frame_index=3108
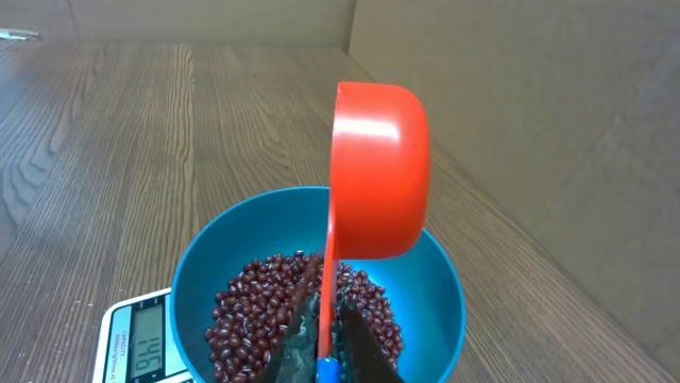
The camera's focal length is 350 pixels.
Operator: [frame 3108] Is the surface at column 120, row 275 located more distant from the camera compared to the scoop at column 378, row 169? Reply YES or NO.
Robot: YES.
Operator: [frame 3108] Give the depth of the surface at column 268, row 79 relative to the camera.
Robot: 69.7 centimeters.
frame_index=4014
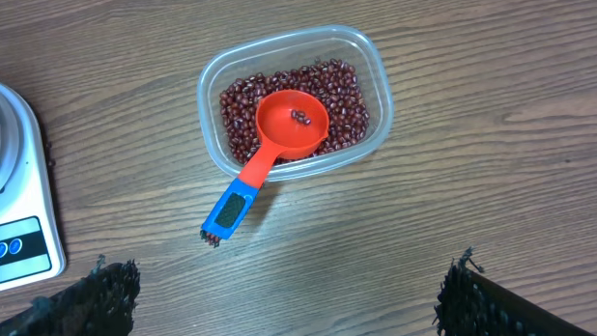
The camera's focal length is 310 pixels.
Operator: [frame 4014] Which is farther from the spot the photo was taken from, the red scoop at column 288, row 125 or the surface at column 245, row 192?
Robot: The red scoop at column 288, row 125.
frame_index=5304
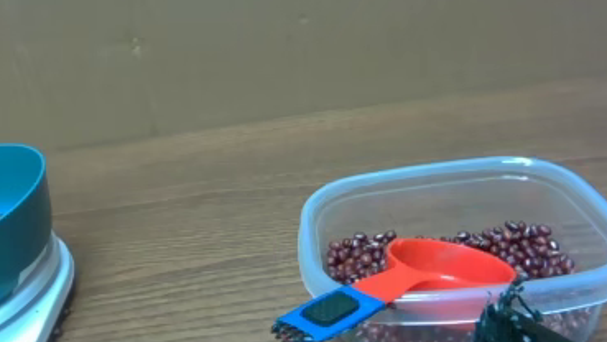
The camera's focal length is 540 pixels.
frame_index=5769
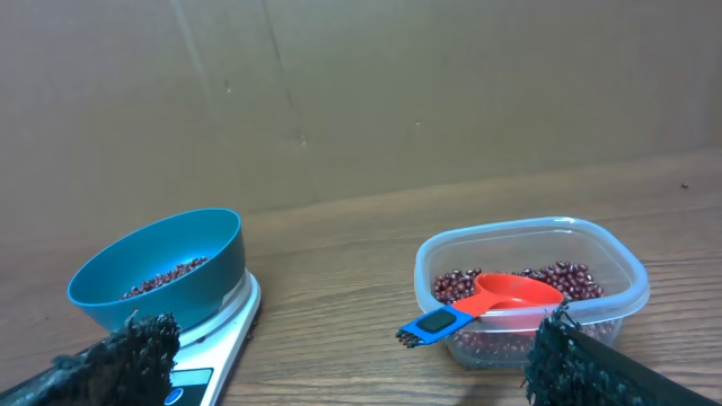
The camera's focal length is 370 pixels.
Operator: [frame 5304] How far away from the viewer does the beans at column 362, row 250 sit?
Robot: 34.4 centimeters.
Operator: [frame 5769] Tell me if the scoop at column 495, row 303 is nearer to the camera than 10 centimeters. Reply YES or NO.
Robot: NO.
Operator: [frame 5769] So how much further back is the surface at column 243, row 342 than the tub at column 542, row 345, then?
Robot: 28.2 centimeters.
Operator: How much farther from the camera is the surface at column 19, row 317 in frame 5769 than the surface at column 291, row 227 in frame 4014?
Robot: 19.2 centimeters.
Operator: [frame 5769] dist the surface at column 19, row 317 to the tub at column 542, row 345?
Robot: 68.4 centimeters.
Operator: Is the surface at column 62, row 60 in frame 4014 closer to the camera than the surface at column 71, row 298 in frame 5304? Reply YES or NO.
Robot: YES.
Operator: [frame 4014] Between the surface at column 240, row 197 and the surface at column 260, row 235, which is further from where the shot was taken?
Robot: The surface at column 260, row 235.
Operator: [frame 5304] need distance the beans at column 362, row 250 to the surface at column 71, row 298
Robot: 22.4 centimeters.
